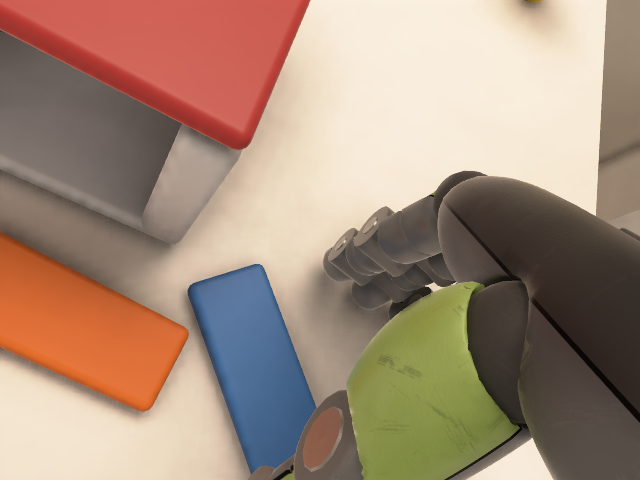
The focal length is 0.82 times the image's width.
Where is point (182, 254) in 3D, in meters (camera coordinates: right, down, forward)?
(-0.051, 0.005, 0.193)

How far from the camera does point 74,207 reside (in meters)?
0.18

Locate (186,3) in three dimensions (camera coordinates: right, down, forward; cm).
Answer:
(-3.2, -5.6, 12.4)

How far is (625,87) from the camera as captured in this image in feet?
4.51

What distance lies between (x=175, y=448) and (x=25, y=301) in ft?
0.22

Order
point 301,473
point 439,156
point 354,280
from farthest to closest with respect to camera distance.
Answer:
point 439,156 → point 354,280 → point 301,473

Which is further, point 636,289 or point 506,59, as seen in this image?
point 506,59

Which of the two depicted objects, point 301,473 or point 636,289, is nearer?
point 636,289

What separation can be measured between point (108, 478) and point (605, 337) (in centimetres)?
15.2

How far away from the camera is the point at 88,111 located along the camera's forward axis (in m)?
0.19

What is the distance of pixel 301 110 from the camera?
23.7 centimetres

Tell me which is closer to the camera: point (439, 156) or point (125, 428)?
point (125, 428)

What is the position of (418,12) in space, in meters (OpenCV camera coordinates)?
(0.055, -0.126, 0.292)

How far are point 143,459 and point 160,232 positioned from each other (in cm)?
7.4

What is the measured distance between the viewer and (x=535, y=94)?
0.32 meters

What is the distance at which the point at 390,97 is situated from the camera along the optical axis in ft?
0.86

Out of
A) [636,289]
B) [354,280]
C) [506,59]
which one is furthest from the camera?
[506,59]

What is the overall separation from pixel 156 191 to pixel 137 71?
50 mm

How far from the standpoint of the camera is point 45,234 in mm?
175

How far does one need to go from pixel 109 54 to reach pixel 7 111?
0.09 metres

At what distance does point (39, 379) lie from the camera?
162 mm

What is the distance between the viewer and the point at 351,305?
0.22 metres

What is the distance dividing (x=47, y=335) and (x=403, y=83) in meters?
0.20
